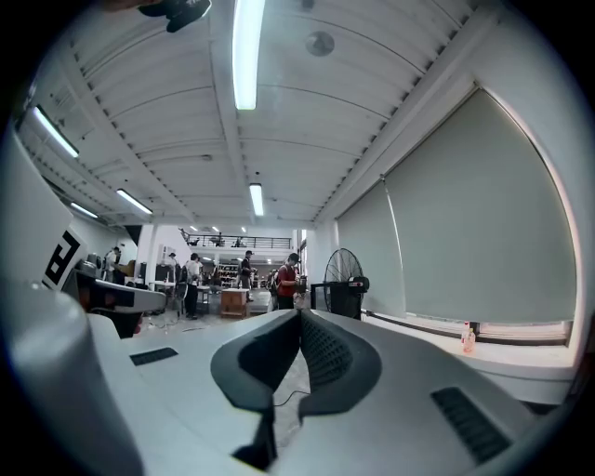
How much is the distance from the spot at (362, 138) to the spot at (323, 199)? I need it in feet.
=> 5.9 ft
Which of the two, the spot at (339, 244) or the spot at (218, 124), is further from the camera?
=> the spot at (339, 244)
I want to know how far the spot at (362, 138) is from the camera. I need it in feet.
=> 5.9 ft
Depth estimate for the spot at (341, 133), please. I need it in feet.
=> 5.7 ft
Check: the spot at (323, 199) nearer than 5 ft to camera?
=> no
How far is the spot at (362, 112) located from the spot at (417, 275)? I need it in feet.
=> 7.3 ft
